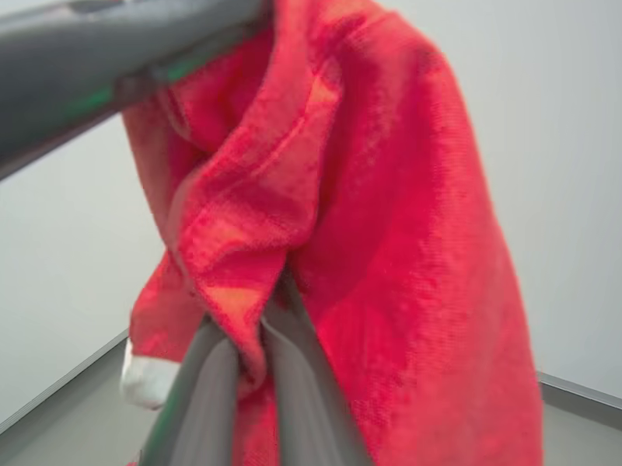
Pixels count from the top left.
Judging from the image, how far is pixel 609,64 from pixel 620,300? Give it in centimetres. 29.8
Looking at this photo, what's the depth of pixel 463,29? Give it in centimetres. 49.9
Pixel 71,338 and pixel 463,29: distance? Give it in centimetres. 74.1
